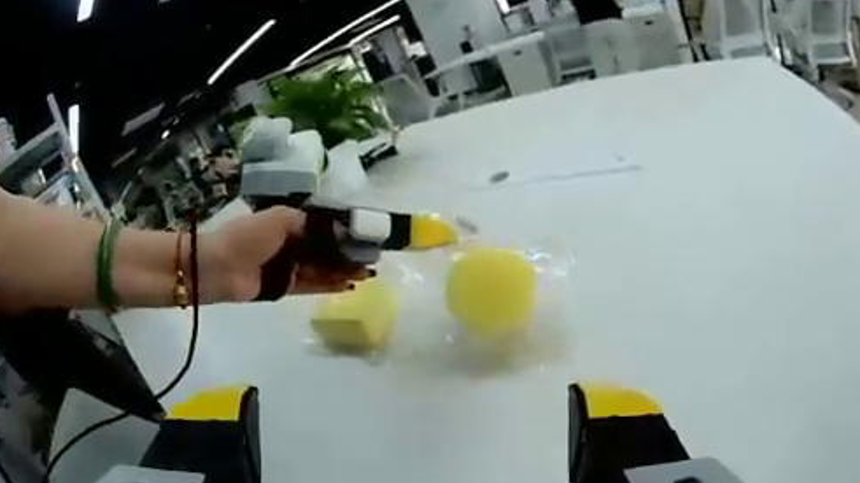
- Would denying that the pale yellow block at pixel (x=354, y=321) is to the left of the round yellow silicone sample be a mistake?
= yes
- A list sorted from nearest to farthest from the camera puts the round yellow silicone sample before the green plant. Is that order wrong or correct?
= correct
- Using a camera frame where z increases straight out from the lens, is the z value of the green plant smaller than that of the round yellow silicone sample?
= no
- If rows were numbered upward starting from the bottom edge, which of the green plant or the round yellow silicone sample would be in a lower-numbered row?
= the round yellow silicone sample
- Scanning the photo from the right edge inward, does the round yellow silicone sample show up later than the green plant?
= no
